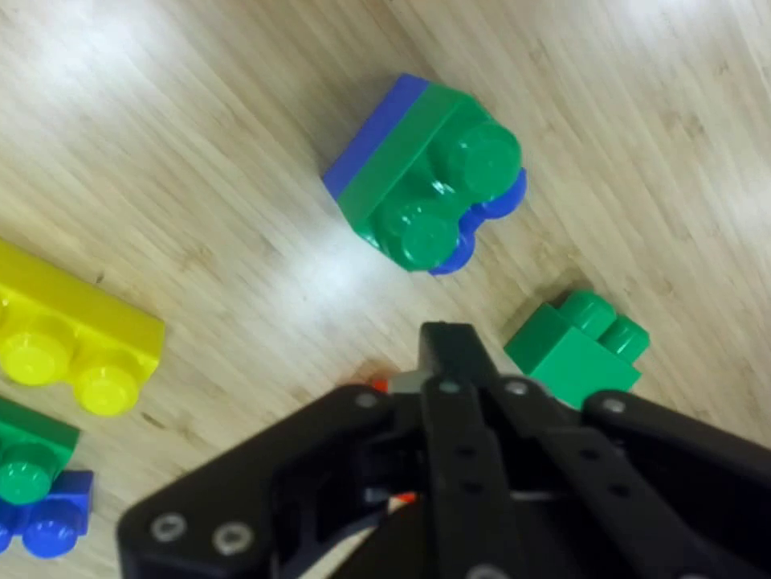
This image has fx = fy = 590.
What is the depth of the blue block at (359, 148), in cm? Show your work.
Actual size ≈ 6.2 cm
Endpoints: (327, 189), (417, 77)
Size in the image = √((417 - 327)² + (189 - 77)²) = 144 px
Distance = focal length · actual size / size in the image = 590 · 6.2 / 144 = 25.4 cm
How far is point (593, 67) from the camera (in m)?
0.288
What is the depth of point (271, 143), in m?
0.277
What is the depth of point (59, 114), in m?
0.255
